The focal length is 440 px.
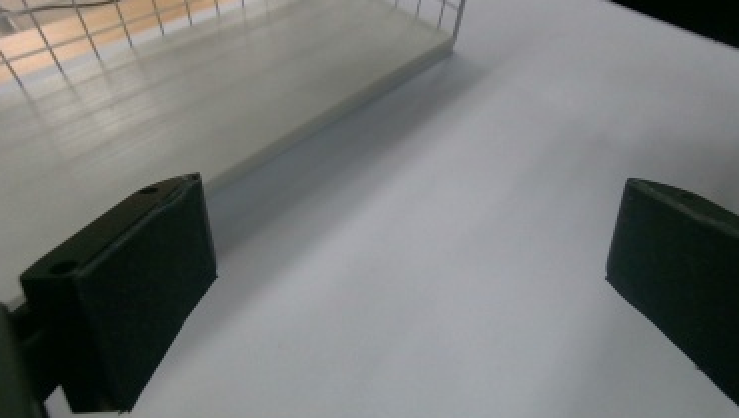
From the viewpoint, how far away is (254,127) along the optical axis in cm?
28.6

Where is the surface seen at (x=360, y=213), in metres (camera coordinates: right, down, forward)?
(-0.005, 0.002, 0.266)

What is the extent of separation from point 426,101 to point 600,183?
0.465 ft

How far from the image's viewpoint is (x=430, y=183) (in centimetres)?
28.7

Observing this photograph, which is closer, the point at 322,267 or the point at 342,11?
the point at 322,267

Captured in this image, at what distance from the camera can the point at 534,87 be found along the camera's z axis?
368mm

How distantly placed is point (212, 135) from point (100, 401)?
0.23 m

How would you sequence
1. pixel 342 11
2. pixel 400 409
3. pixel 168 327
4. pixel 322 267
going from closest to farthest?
pixel 168 327 < pixel 400 409 < pixel 322 267 < pixel 342 11

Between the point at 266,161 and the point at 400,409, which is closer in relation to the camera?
the point at 400,409

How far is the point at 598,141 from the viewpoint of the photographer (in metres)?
0.33

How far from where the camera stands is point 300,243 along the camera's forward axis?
24.9 cm

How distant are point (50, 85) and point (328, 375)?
270 millimetres

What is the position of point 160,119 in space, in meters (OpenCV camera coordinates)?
(-0.135, -0.058, 0.284)

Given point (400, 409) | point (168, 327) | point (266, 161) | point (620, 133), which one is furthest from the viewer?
point (620, 133)

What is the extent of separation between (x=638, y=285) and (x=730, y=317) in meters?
0.01

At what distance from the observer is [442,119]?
330 mm

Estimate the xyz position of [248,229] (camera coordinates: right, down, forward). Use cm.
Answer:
(-6.9, 1.1, 25.2)

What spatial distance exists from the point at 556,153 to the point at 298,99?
0.630 feet

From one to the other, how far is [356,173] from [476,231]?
3.38 inches

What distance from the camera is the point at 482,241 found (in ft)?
0.85

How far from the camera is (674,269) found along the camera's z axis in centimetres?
7.0

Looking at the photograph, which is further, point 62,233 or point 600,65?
point 600,65

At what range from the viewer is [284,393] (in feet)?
0.65
